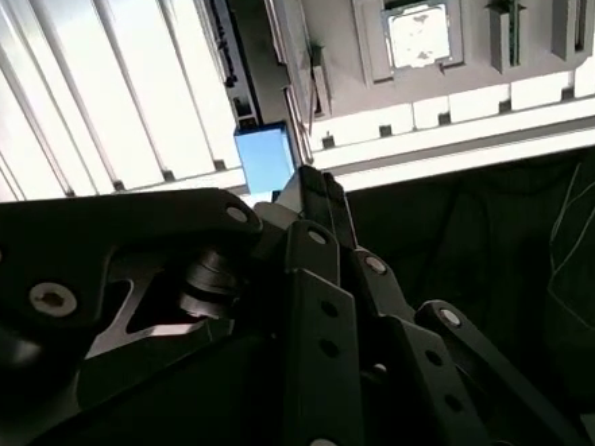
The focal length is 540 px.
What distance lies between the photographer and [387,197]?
1.335 metres

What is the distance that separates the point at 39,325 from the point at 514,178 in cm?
137.1

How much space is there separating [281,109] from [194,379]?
14.3 centimetres

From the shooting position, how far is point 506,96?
14.14 inches

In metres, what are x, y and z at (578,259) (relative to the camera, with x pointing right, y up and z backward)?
(0.746, -0.098, -1.431)

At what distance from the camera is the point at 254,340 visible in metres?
0.090

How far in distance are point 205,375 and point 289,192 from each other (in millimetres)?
80

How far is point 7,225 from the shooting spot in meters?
0.079

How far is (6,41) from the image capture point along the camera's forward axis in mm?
344

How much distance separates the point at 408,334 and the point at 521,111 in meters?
0.312

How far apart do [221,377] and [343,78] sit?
0.292 meters

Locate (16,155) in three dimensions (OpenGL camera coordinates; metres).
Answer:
(-0.207, 0.050, -0.387)

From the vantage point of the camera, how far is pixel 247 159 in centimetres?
21.0

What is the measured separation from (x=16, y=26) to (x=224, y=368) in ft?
1.124

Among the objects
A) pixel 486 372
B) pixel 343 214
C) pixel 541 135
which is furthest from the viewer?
pixel 541 135

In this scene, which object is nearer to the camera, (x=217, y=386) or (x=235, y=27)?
(x=217, y=386)

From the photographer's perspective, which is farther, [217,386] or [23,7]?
[23,7]

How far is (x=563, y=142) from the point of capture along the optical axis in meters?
0.372

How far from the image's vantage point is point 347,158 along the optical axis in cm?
38.4

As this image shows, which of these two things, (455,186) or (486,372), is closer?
(486,372)

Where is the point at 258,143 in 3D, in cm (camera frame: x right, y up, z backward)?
(-1.5, 3.0, -20.6)

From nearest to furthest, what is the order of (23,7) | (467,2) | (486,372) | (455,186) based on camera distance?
(486,372) → (467,2) → (23,7) → (455,186)

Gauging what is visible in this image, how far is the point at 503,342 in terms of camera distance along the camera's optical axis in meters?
1.575
